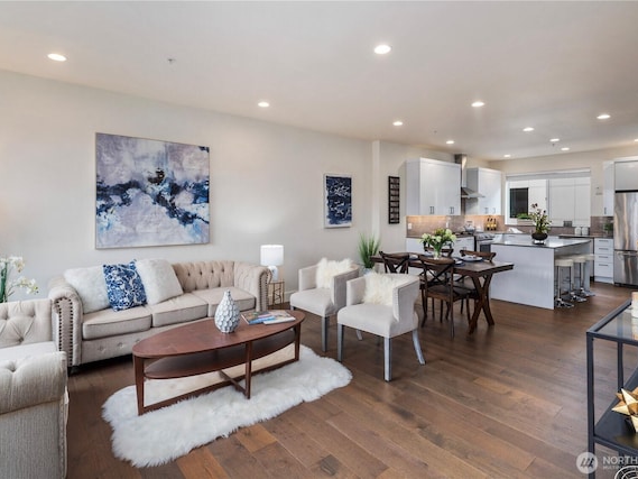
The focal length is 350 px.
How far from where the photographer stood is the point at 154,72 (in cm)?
348

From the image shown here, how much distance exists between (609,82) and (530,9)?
6.91 feet

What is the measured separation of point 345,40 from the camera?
2.87 m

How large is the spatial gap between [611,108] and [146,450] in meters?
6.26

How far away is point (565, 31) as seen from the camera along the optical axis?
2.73 meters

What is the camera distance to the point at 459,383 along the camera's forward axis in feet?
9.58

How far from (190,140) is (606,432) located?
4.71 meters

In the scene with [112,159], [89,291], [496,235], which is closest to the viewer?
[89,291]

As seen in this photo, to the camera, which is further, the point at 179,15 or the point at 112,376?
the point at 112,376

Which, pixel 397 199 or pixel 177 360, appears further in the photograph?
pixel 397 199

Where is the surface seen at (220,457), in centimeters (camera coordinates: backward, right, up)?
(-205, -57, -126)

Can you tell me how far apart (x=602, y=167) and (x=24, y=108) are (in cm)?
972

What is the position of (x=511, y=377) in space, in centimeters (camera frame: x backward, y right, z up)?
(-301, 165, -118)

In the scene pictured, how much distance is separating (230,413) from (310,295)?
5.18 feet

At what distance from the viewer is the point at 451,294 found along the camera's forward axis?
4.04 metres

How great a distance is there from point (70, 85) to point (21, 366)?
3378mm

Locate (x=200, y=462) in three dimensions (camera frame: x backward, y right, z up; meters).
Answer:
(-2.01, -0.67, -1.26)

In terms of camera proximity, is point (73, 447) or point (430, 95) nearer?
point (73, 447)

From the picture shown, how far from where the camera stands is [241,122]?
5029mm

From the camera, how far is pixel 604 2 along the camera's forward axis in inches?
93.1

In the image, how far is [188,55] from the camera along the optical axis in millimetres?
3128

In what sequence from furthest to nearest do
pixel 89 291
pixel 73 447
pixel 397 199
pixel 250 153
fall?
pixel 397 199 > pixel 250 153 > pixel 89 291 > pixel 73 447

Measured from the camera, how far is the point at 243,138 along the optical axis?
506cm
